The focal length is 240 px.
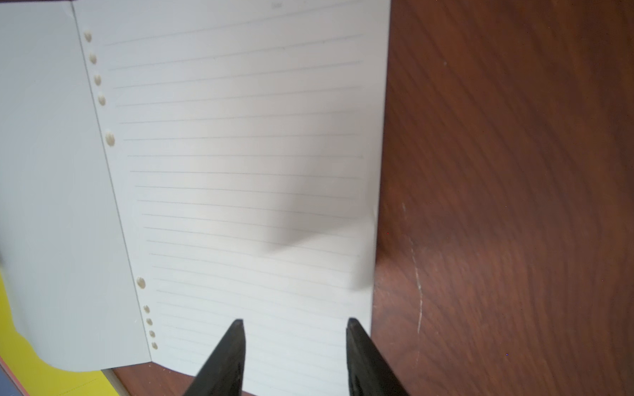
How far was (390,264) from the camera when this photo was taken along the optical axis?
0.114 metres

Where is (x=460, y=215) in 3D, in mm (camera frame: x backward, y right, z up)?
(-103, 59, -7)

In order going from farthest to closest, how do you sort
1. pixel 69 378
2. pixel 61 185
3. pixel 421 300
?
pixel 69 378 > pixel 61 185 > pixel 421 300

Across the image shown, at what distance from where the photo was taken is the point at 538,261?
10.2 centimetres

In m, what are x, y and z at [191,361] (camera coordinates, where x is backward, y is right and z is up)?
(-0.160, -0.089, -0.107)

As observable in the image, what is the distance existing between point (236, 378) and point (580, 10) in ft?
0.517

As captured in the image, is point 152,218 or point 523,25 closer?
point 523,25

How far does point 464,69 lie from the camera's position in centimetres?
9.1

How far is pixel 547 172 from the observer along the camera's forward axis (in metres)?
0.094

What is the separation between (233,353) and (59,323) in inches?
8.77

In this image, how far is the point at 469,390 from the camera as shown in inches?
4.83

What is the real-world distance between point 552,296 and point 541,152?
5.7 centimetres

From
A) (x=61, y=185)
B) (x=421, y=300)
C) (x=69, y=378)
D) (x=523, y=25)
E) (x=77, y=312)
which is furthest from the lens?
(x=69, y=378)

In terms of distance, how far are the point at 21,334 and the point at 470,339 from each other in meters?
0.358

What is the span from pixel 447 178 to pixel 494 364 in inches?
3.41

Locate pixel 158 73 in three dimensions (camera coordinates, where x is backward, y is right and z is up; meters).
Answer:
(-0.112, -0.078, 0.057)

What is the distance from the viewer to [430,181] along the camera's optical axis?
0.102 meters

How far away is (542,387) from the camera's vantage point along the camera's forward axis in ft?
0.376

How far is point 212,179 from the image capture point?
0.397 ft

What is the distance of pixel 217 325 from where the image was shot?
0.481 feet

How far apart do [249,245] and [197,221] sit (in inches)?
1.28

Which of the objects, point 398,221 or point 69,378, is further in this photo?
point 69,378
